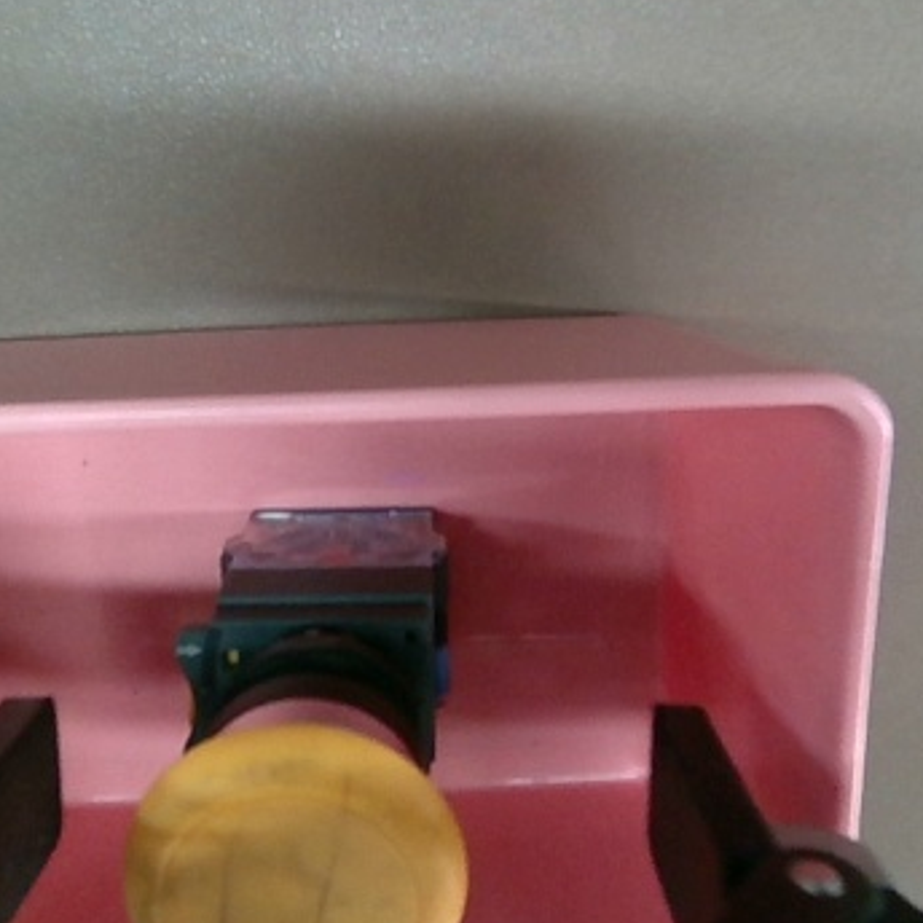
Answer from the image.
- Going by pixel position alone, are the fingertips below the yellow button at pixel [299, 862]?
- no
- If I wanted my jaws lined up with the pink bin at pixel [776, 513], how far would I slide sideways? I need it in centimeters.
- right 5.8 cm
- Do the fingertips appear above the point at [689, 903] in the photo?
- yes
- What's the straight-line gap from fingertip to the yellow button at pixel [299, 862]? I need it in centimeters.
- approx. 5.4 cm
